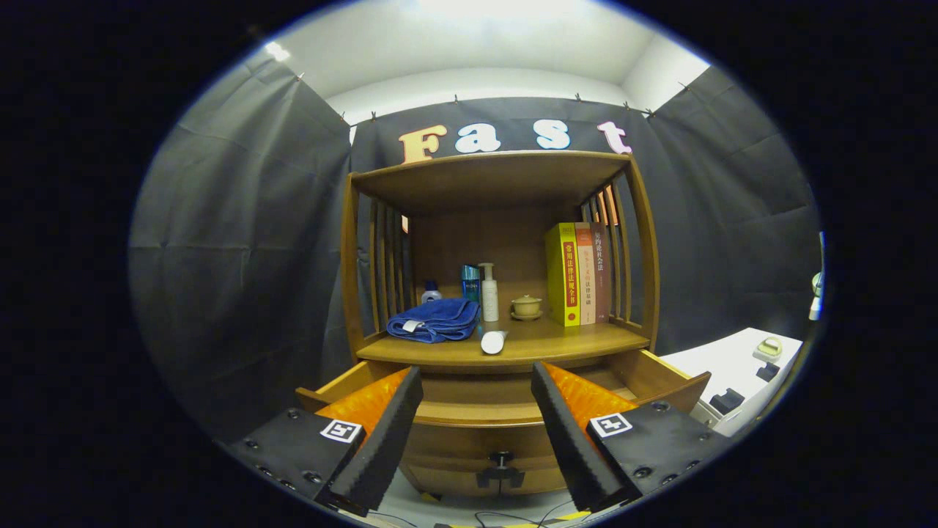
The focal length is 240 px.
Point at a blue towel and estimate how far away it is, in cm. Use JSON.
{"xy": [448, 316], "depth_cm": 51.9}
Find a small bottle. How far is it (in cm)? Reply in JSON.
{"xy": [431, 290], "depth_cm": 75.1}
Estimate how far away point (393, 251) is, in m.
0.639
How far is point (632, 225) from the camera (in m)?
0.921
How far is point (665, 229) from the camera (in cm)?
101.6
